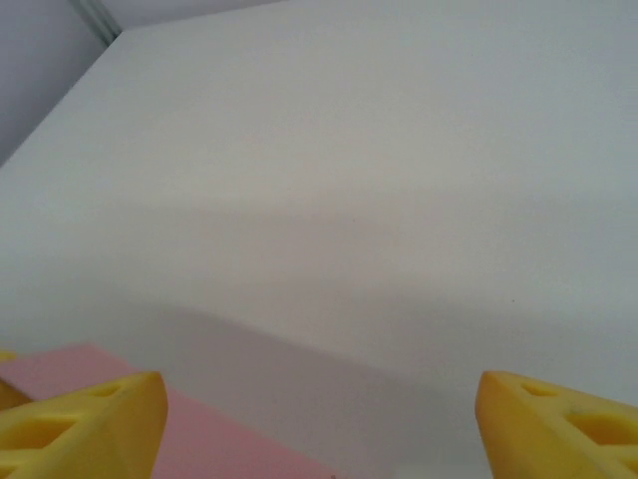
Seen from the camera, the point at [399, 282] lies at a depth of 267 millimetres.
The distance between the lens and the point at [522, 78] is 337 millimetres.
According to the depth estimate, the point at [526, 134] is 303 millimetres from the camera.
